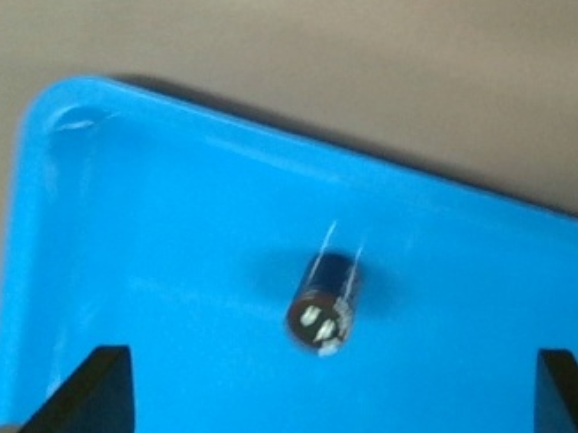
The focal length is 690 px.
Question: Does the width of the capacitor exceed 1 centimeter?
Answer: Yes

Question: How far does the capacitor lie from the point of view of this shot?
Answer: 30.3 centimeters

